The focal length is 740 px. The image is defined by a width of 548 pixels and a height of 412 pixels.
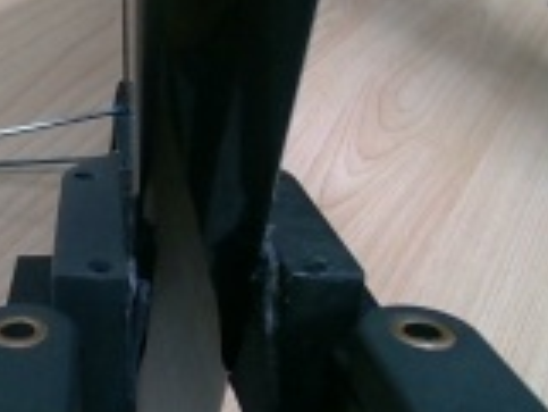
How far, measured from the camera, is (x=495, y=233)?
36.4 cm

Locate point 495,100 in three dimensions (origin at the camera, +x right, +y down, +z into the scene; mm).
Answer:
(115, -57, 436)

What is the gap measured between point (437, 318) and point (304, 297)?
0.045 ft

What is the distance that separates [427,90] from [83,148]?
20.4 centimetres

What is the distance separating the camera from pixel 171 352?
9.3cm

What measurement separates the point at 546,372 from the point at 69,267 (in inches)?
11.06

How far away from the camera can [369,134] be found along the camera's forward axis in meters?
0.368

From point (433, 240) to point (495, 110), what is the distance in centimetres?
11.9

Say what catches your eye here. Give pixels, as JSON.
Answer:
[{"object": "wire stand", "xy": [15, 144]}]

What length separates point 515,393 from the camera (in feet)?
0.236

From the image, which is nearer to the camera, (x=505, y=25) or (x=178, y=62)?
(x=178, y=62)

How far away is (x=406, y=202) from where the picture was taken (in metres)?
0.350

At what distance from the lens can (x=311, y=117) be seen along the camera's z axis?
0.357 metres

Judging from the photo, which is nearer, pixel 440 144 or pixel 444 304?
pixel 444 304

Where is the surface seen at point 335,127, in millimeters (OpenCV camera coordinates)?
(26, -36, 361)

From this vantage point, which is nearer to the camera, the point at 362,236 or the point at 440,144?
the point at 362,236

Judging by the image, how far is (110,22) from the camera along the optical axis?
1.100 ft

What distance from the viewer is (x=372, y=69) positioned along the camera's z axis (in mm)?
404
